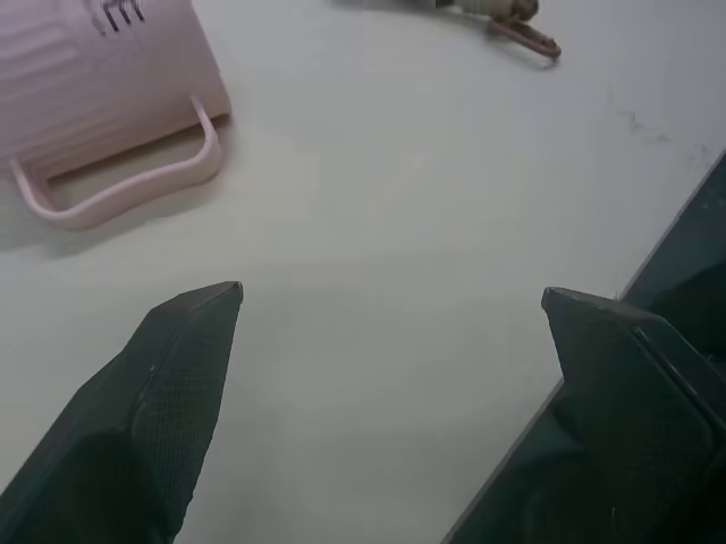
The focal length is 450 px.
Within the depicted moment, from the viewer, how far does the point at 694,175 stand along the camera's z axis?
0.17 metres

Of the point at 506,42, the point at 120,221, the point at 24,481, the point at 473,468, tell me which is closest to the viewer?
the point at 24,481

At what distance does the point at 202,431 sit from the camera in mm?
77

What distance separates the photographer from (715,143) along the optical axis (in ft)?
0.57

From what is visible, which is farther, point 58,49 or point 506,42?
point 506,42

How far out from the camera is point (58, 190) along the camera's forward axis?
0.16 m

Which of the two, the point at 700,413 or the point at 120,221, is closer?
the point at 700,413

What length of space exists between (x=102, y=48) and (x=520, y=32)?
0.17 meters

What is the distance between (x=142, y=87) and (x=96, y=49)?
16 millimetres

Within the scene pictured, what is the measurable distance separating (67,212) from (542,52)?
205mm

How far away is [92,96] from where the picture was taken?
14.0 centimetres

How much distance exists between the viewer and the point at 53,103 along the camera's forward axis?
13.7cm

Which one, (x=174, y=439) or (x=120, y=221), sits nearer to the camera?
(x=174, y=439)

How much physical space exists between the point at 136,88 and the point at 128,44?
0.52 inches

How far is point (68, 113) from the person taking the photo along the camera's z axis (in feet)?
0.46

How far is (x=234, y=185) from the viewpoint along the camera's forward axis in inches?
6.37

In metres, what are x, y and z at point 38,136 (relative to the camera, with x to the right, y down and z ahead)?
(-0.104, -0.044, 0.141)

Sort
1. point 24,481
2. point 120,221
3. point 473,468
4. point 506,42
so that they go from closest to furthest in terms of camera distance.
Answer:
point 24,481, point 473,468, point 120,221, point 506,42

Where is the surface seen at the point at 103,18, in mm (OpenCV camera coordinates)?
(-77, -76, 131)

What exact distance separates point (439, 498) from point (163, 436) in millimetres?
73

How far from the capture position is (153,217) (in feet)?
0.51

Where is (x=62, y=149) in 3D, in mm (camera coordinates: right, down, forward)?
(-100, -42, 148)
